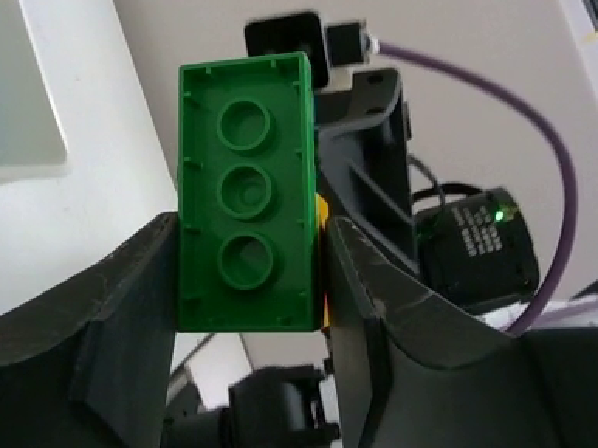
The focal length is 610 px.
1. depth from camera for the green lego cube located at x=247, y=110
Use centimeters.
15 centimeters
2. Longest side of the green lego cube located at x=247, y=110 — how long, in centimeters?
6 centimeters
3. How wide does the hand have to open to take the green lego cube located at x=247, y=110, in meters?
0.03 meters
